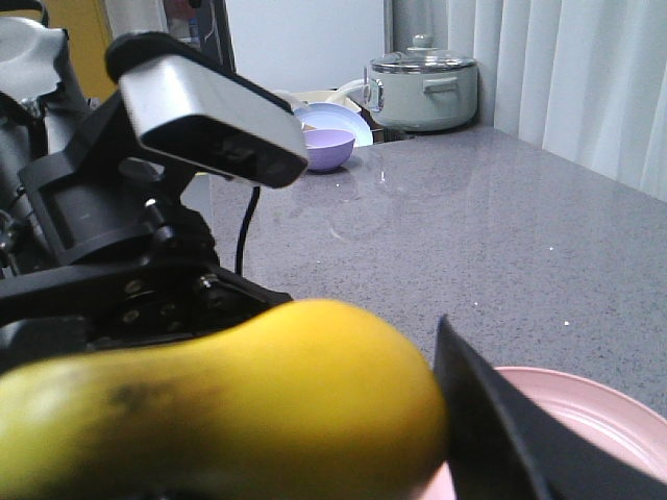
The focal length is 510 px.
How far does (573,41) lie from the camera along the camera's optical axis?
2.803ft

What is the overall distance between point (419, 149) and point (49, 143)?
2.957 ft

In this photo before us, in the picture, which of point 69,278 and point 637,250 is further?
point 637,250

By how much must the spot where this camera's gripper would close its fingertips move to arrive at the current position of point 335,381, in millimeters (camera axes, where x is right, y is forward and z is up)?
(-2, -41, 11)

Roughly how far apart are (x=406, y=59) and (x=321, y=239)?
680 mm

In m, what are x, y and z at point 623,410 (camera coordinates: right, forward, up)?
(0.209, 0.369, -0.123)

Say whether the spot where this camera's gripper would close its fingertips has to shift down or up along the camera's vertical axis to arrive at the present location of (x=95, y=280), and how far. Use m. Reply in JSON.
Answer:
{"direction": "up", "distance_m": 0.019}

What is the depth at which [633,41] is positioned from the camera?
0.736 metres

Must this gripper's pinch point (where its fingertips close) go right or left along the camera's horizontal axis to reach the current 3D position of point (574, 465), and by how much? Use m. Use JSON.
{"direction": "right", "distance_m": 0.028}

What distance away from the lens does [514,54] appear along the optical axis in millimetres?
1045

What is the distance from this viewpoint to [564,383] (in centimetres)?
39.6

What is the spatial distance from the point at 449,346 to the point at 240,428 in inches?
1.91

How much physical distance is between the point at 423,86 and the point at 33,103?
99.5cm

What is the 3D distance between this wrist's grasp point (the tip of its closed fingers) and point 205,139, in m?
0.090

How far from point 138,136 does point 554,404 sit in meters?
0.366

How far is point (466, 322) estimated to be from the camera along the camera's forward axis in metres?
0.511

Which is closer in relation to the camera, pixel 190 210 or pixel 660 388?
pixel 190 210

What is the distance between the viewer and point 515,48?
1038 millimetres

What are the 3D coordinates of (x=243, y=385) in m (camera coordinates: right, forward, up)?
(-0.012, 0.071, -0.020)

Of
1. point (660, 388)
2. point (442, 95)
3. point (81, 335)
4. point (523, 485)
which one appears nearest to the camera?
point (523, 485)

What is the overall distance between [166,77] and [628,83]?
2.591 ft

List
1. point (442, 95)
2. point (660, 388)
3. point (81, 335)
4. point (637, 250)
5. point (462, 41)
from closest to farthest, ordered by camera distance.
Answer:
1. point (81, 335)
2. point (660, 388)
3. point (637, 250)
4. point (442, 95)
5. point (462, 41)

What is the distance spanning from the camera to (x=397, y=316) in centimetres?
52.7

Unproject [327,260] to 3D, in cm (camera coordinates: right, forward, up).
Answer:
(-0.3, 64.4, -2.9)

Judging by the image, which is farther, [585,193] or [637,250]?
[585,193]

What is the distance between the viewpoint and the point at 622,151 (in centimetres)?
79.6

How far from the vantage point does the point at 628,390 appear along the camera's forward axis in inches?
16.35
